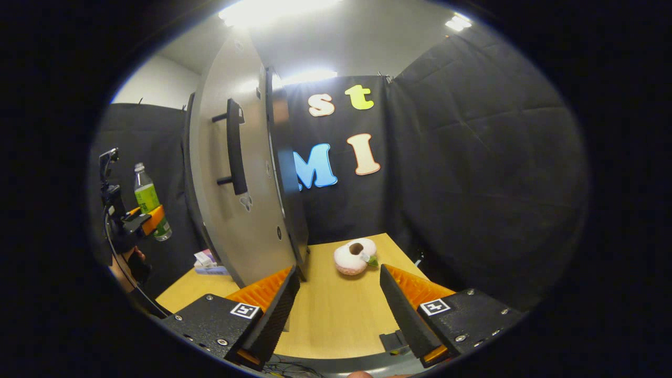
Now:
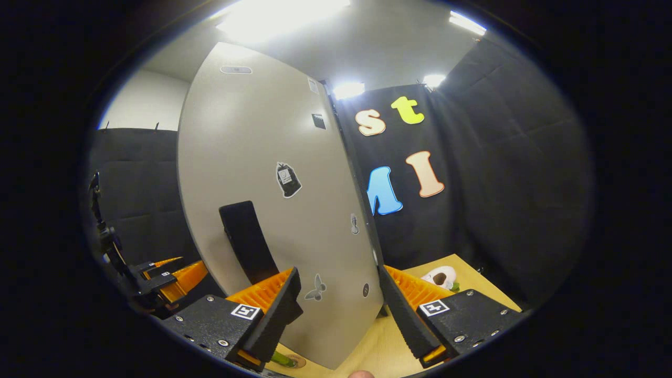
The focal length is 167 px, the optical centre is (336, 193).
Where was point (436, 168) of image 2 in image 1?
[374, 150]
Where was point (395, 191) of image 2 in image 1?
[332, 166]
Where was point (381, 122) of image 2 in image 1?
[332, 105]
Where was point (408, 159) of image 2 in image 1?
[349, 140]
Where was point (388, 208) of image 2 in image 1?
[324, 181]
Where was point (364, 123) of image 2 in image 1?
[315, 105]
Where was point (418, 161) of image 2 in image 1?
[358, 142]
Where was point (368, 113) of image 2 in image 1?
[321, 96]
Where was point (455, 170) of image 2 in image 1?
[394, 153]
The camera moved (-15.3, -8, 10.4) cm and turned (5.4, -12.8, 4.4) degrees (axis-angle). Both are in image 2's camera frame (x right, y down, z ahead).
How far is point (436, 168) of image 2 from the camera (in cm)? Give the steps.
In image 1: (374, 150)
Lens distortion: too large to triangulate
Depth by eye ≈ 89.2 cm
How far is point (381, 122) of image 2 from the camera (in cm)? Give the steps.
In image 1: (332, 105)
Lens distortion: too large to triangulate
Depth by eye ≈ 102.0 cm
